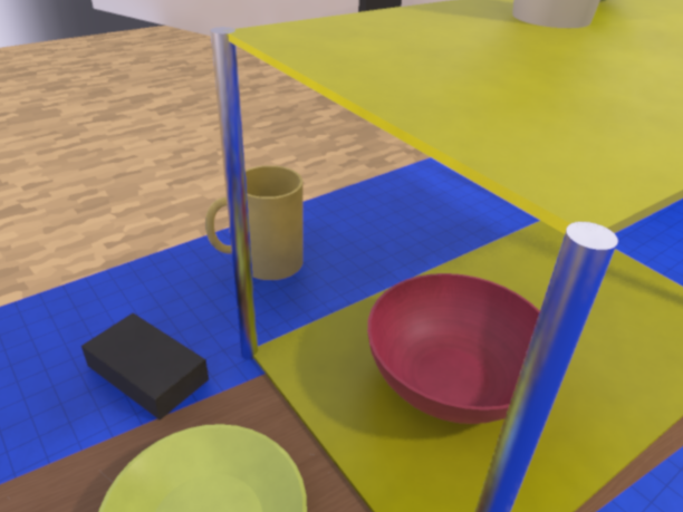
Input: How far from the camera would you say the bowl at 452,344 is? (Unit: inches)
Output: about 22.7 inches
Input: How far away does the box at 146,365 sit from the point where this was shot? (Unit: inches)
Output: about 20.2 inches
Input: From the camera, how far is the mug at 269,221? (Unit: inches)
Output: about 24.3 inches
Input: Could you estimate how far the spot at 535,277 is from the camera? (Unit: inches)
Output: about 26.8 inches
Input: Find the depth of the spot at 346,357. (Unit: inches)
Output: about 22.2 inches
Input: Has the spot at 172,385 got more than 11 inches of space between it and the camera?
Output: yes
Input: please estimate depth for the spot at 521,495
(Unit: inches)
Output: about 17.7 inches
